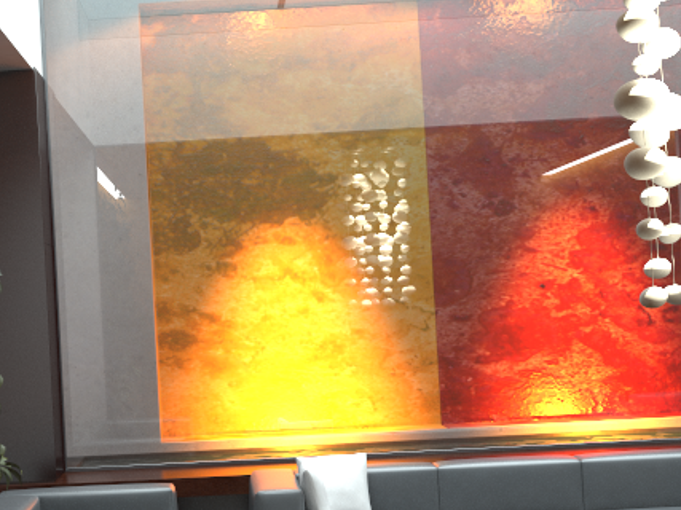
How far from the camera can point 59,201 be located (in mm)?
8542

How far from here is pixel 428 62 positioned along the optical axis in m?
8.77

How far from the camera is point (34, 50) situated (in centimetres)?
820

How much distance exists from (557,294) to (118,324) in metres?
2.67

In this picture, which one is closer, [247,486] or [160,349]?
[247,486]

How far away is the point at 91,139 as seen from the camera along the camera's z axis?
858cm

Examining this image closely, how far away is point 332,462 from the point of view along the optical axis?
7.46 meters

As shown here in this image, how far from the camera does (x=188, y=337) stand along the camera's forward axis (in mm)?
8584

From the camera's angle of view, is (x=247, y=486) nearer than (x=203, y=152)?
Yes

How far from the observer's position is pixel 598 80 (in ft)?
29.0

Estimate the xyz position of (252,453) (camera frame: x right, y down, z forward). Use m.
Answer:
(-0.53, 1.21, 8.59)

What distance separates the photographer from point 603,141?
348 inches

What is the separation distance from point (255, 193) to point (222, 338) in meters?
0.91

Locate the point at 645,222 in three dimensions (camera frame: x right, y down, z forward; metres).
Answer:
(0.85, -0.09, 4.12)

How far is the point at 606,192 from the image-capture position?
8.83 meters

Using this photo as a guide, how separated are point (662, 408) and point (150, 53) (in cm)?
378

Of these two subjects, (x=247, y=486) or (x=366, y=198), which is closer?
(x=247, y=486)

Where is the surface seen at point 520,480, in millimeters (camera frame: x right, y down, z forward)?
(941, 1193, 7612)

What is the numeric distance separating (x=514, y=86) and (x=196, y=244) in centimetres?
215

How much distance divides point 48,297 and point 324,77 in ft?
7.07

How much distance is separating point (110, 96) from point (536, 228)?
271 cm
